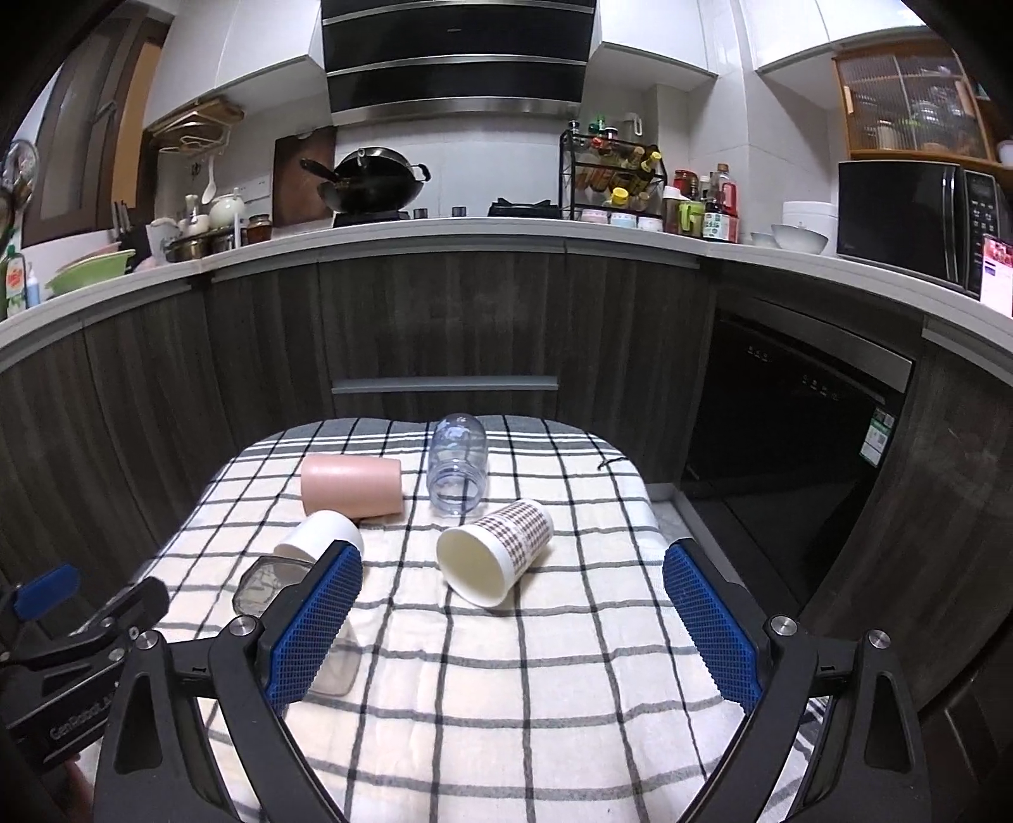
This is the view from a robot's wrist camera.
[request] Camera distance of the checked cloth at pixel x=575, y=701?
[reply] 22.3 centimetres
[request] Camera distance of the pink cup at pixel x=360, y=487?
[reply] 37.1 centimetres
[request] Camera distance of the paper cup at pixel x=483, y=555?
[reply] 29.0 centimetres
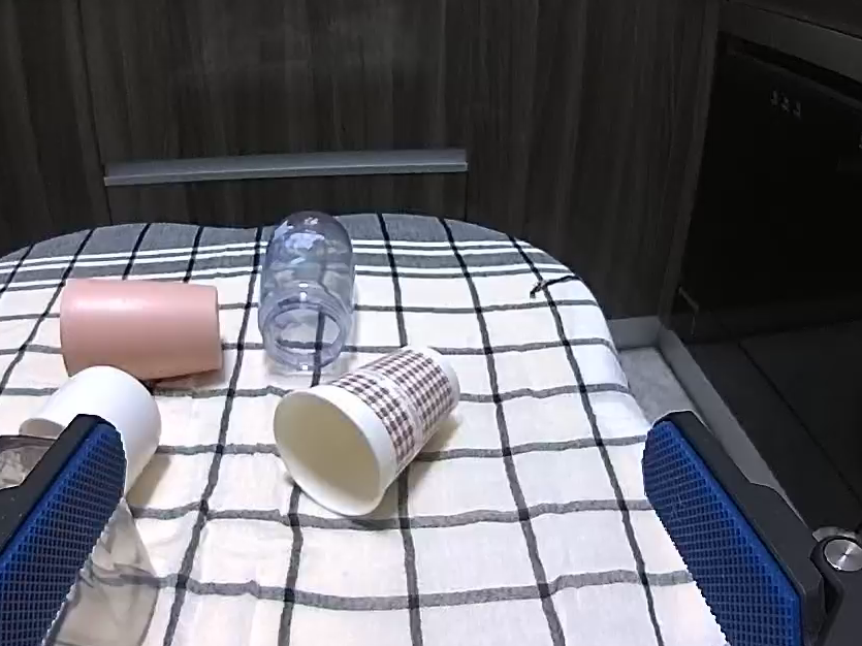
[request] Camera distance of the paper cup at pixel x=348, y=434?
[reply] 30.4 centimetres
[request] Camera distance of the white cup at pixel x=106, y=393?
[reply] 31.3 centimetres
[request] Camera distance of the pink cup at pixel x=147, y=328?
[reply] 38.7 centimetres
